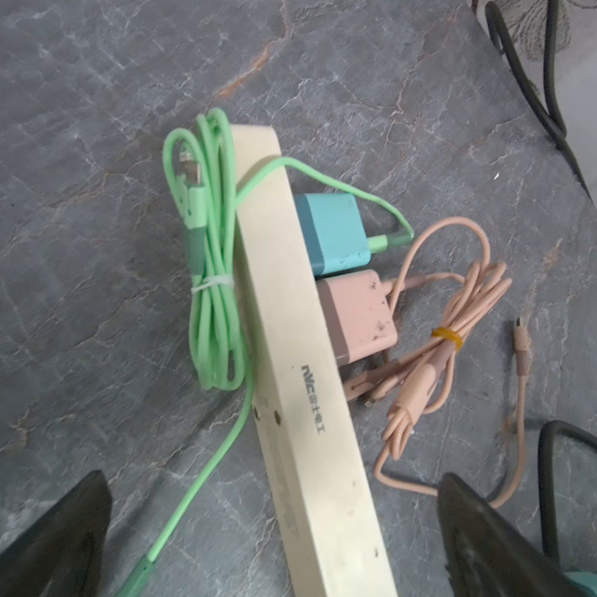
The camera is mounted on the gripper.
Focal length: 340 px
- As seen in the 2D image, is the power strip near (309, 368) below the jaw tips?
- nope
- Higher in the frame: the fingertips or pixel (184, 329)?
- pixel (184, 329)
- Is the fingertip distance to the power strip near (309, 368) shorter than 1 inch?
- nope
